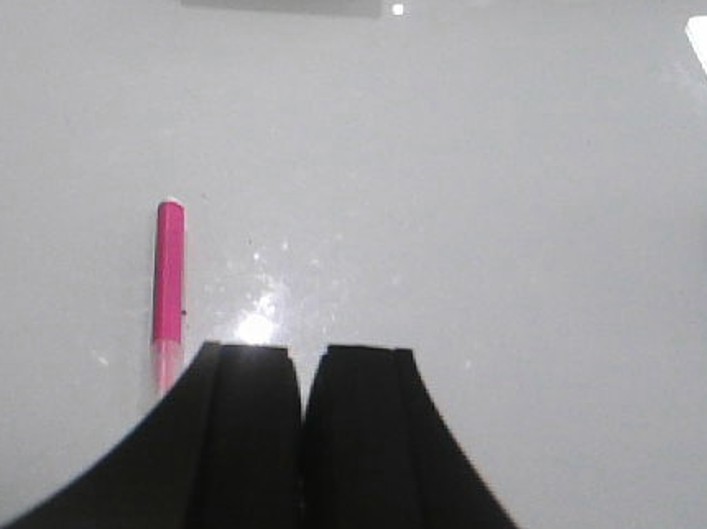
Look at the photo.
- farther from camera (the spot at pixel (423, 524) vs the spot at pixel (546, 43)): spot at pixel (546, 43)
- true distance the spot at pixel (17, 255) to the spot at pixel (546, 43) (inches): 14.8
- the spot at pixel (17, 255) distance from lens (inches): 17.8
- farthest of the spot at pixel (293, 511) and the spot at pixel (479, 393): spot at pixel (479, 393)
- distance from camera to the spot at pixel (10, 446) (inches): 15.2
